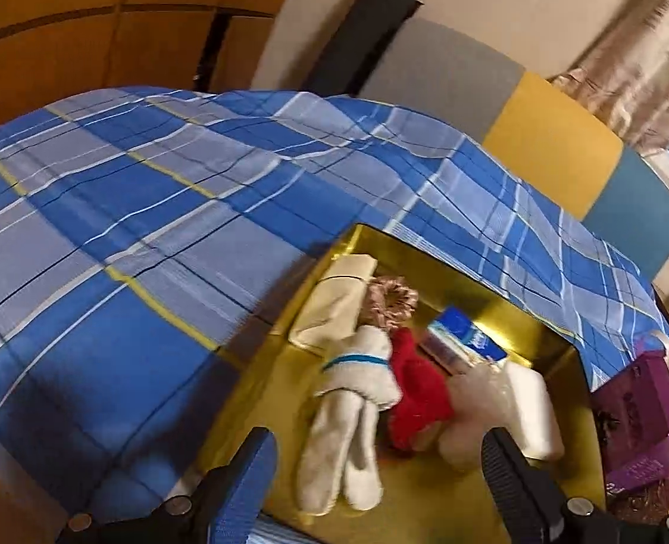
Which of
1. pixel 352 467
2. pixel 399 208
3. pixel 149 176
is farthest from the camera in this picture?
pixel 399 208

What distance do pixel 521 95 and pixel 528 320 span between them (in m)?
0.841

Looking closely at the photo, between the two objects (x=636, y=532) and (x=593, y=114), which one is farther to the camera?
(x=593, y=114)

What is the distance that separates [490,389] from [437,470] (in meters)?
0.070

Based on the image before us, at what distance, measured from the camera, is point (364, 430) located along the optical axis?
0.198 metres

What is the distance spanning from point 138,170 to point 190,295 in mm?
222

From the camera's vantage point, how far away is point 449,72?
910 millimetres

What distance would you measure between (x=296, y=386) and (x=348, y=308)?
7.4 cm

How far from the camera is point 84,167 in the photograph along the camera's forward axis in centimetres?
36.3

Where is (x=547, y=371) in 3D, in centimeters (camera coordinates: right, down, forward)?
(23.7, 10.5, 34.8)

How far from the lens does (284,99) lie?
71.4cm

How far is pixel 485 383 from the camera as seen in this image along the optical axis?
22.7cm

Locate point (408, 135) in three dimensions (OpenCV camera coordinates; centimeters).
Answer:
(15.5, -30.9, 77.0)

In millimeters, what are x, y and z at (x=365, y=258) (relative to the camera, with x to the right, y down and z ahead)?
(27, -12, 323)

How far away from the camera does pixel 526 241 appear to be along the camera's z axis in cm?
65.0

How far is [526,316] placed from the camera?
0.339 m

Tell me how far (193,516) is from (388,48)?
1.147 m

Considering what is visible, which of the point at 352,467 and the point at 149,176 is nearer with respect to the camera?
the point at 352,467

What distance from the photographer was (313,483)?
178 millimetres

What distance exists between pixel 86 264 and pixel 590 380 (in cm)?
58.5

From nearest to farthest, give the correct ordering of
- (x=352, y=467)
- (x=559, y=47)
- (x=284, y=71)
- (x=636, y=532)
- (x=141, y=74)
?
(x=636, y=532)
(x=352, y=467)
(x=141, y=74)
(x=559, y=47)
(x=284, y=71)

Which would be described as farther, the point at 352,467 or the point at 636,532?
the point at 352,467

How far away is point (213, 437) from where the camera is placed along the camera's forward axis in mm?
153
